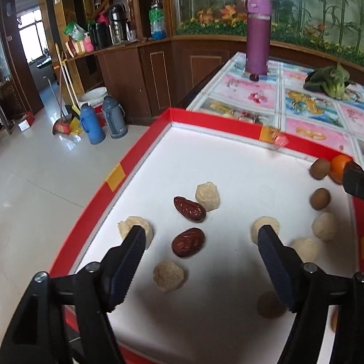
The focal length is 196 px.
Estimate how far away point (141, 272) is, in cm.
14.1
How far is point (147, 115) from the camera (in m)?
1.516
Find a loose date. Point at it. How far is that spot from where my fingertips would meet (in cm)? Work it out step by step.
Where the fingertips would meet: at (200, 229), depth ≈ 13.1 cm
Loose date: at (188, 241), depth ≈ 14.2 cm
Forward = object depth - fingertip depth = 14.2 - 13.1 = 1.1 cm
Right of the fingertips ≈ -0.9 cm
Down from the fingertips ≈ 1.3 cm
Distance = √(forward² + right² + down²) = √(1.1² + (-0.9)² + 1.3²) = 1.9 cm
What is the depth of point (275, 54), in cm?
100.9
